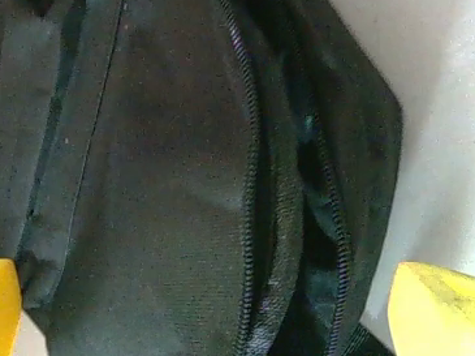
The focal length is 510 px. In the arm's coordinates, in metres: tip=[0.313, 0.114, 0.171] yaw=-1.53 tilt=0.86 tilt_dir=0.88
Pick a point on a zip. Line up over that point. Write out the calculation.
Zip: pixel (253, 181)
Spot straight below the gripper: (448, 203)
Gap right in the picture ≈ -0.026 m
Gap up in the picture ≈ 0.014 m
Picture right, in the arm's axes = (cos(yaw), sin(yaw)) = (cos(-1.53), sin(-1.53)) = (0.041, -0.999)
Picture up, in the arm's axes = (-sin(yaw), cos(yaw)) = (0.999, 0.041)
Move = gap right × picture right + gap up × picture up = -0.026 × (0.041, -0.999) + 0.014 × (0.999, 0.041) = (0.013, 0.027) m
Target = tip + move = (0.313, 0.114) + (0.013, 0.027) = (0.326, 0.141) m
Length of the move = √(0.013² + 0.027²) = 0.030 m
Lined up already (within 0.02 m)? 0.030 ≥ 0.02, so no
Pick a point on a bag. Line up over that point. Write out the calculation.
Bag: pixel (149, 116)
Spot straight below the gripper: (448, 203)
Gap right in the picture ≈ -0.097 m
Gap up in the picture ≈ 0.035 m
Picture right, in the arm's axes = (cos(yaw), sin(yaw)) = (cos(-1.53), sin(-1.53)) = (0.041, -0.999)
Picture up, in the arm's axes = (-sin(yaw), cos(yaw)) = (0.999, 0.041)
Move = gap right × picture right + gap up × picture up = -0.097 × (0.041, -0.999) + 0.035 × (0.999, 0.041) = (0.031, 0.098) m
Target = tip + move = (0.313, 0.114) + (0.031, 0.098) = (0.344, 0.212) m
Length of the move = √(0.031² + 0.098²) = 0.103 m
Lined up already (within 0.02 m)? 0.103 ≥ 0.02, so no
